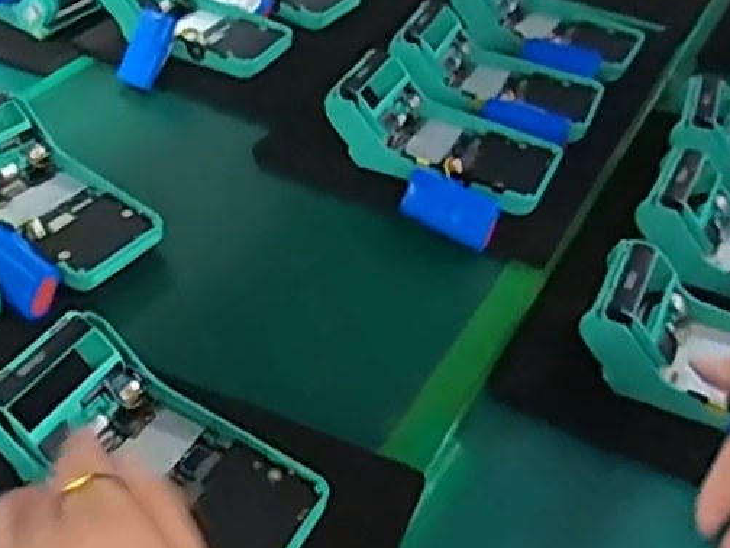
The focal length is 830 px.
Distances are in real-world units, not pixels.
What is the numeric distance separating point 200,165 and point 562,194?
28.5 centimetres

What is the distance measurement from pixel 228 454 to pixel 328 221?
227 millimetres

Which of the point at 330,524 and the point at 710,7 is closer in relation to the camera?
the point at 330,524

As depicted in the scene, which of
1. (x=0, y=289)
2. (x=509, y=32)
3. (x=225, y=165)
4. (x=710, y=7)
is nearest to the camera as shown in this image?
(x=0, y=289)

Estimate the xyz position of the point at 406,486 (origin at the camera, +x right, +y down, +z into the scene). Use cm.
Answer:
(2.2, 11.1, 44.9)

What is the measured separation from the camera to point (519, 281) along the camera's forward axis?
0.573 m

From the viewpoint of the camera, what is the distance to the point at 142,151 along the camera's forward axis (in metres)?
0.681

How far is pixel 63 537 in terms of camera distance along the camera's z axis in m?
0.327

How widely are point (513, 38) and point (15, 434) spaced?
0.516m

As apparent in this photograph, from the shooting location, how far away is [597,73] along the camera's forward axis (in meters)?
0.694

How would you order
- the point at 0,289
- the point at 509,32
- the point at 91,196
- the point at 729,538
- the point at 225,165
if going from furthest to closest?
the point at 509,32 > the point at 225,165 > the point at 91,196 > the point at 0,289 > the point at 729,538

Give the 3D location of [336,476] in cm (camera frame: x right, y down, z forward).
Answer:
(-1.4, 10.2, 43.7)

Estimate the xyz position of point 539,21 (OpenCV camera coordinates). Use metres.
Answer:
(0.171, -0.247, 0.784)

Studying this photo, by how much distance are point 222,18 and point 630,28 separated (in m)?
0.388

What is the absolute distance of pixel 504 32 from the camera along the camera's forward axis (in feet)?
2.365

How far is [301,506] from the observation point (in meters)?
0.424

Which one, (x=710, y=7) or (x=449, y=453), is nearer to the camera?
(x=449, y=453)

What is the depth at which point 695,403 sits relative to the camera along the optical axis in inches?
18.93

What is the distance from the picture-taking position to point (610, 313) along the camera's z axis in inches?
18.58

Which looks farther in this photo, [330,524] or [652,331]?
[652,331]

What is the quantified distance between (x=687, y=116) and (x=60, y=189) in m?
0.466

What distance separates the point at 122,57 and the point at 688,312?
0.528 meters

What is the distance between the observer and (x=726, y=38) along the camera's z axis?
2.650ft
